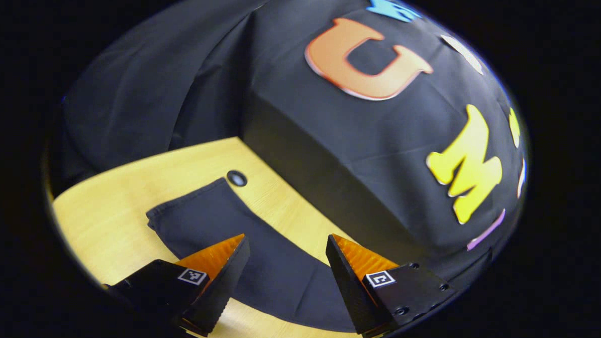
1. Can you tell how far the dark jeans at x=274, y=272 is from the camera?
Approx. 8.8 in.
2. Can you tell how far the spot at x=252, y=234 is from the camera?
Approx. 10.4 in.
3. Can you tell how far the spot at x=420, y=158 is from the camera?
Approx. 12.4 in.
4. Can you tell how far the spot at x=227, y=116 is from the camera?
Approx. 18.5 in.
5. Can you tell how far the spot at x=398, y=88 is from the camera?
Approx. 11.4 in.
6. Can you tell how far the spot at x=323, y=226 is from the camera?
Approx. 17.0 in.
